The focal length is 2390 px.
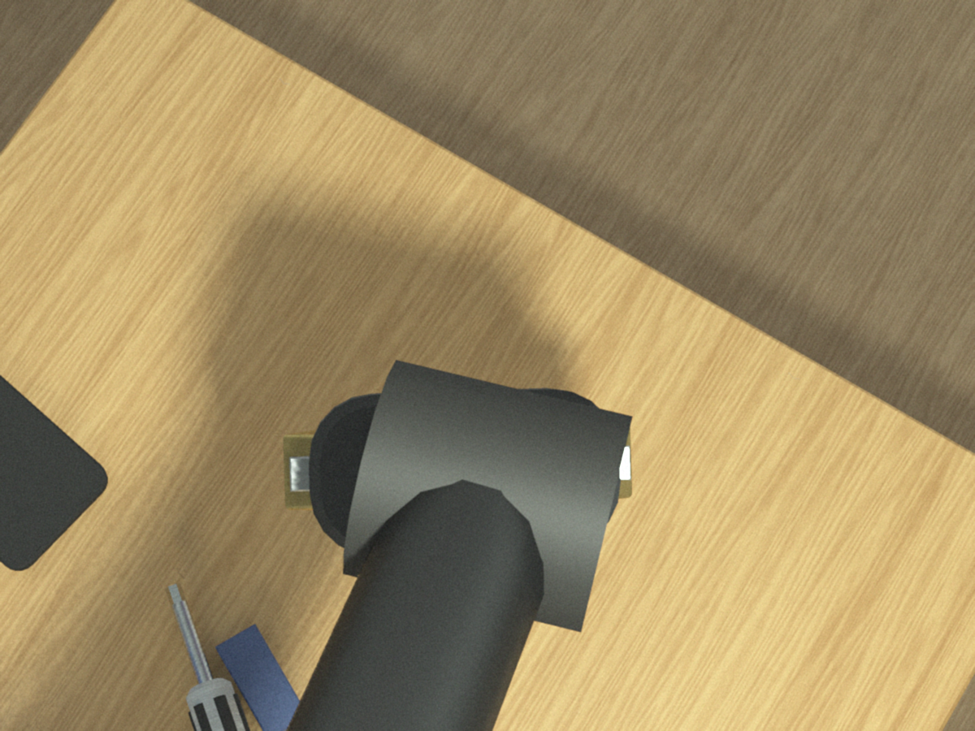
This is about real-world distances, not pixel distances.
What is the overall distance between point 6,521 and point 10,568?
25 millimetres

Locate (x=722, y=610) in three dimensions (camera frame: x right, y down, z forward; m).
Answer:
(0.122, 0.127, 1.239)

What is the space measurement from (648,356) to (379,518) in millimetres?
638

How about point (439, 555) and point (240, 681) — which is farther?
point (240, 681)

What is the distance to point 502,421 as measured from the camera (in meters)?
0.663

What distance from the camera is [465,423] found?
0.661m

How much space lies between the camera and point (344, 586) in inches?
48.86

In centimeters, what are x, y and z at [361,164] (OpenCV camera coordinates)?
(-6.9, -11.0, 131.6)

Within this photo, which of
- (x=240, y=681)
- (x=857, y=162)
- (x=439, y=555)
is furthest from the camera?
(x=857, y=162)

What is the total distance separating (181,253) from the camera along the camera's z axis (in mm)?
1298

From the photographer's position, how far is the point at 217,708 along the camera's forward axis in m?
1.195

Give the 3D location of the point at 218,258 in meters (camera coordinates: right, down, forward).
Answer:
(-0.145, -0.058, 1.297)

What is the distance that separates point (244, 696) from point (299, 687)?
0.030 metres

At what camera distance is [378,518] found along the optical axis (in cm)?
65.7

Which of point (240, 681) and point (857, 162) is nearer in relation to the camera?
point (240, 681)

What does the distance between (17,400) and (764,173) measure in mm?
1219

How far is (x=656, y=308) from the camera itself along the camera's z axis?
1291mm

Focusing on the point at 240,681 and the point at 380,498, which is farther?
the point at 240,681

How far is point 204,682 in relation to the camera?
3.942ft

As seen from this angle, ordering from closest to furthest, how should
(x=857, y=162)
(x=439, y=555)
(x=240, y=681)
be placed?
(x=439, y=555), (x=240, y=681), (x=857, y=162)

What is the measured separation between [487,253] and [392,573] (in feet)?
2.234

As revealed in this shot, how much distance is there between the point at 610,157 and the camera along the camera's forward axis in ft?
7.707

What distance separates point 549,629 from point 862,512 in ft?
0.579
